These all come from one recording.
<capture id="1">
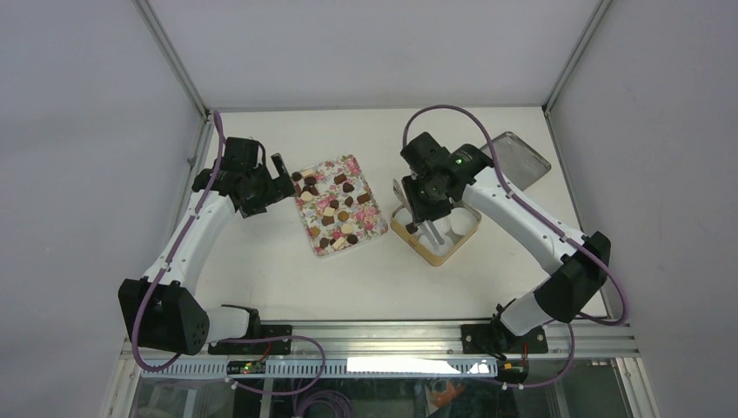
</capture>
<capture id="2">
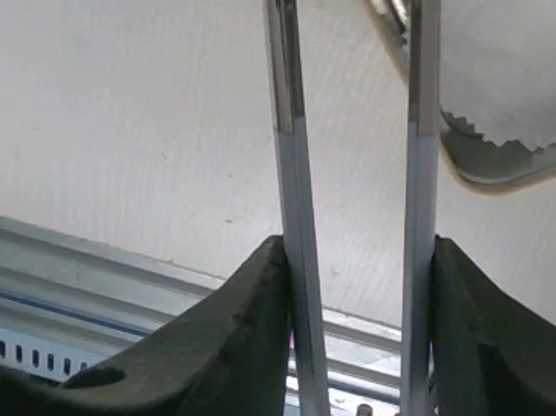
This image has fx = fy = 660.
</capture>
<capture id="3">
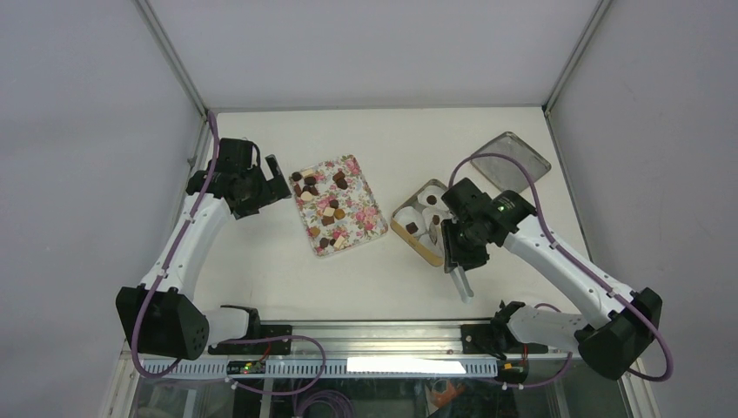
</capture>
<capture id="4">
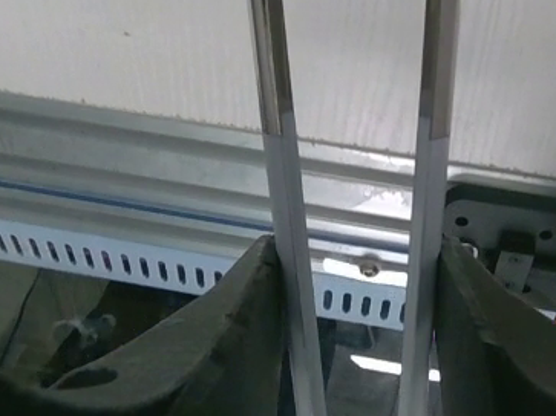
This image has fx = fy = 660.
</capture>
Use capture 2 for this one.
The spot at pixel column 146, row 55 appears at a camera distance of 32.2 cm.
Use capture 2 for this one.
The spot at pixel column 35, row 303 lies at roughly 43.3 cm from the camera.
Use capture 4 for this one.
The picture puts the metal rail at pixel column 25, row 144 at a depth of 34.8 cm.
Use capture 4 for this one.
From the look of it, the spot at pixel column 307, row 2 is 25.2 cm from the camera.
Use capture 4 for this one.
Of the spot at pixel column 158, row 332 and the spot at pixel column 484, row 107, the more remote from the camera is the spot at pixel column 484, row 107.
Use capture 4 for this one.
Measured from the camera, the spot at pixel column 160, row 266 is 39.0 cm away.
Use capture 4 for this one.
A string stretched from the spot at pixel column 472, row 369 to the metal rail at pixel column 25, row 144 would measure 30.4 cm.
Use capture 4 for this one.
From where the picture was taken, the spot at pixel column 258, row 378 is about 10.5 cm away.
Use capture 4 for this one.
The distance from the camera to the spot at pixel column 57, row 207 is 37.6 cm.
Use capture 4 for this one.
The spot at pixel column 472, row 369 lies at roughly 9.0 cm from the camera.
